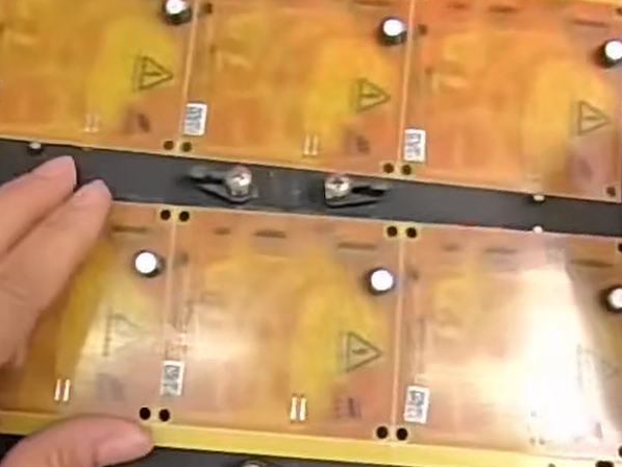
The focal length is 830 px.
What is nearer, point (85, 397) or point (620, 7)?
point (85, 397)

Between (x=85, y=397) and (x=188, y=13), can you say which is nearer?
(x=85, y=397)

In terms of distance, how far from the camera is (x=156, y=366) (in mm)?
252

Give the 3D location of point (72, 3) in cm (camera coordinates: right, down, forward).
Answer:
(-7.9, -7.6, 27.3)

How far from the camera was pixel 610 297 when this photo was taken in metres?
0.255

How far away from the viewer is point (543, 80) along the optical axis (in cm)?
27.5

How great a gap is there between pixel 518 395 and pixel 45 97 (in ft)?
0.578

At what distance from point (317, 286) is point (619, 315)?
9.2cm

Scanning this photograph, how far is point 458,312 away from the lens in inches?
10.16

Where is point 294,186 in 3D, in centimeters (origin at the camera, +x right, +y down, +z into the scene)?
(-0.5, -1.5, 26.8)

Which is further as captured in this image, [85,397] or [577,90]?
[577,90]

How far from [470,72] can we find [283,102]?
0.062 meters

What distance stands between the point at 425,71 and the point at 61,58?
0.392 feet

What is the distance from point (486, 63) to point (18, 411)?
185 millimetres

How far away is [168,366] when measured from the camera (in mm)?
251

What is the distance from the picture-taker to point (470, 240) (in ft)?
0.858

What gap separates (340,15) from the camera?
0.276 metres

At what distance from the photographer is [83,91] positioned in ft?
0.881

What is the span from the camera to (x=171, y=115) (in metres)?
0.269

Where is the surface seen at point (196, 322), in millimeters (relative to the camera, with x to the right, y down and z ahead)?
(-35, 27, 255)

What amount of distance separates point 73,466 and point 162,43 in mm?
136
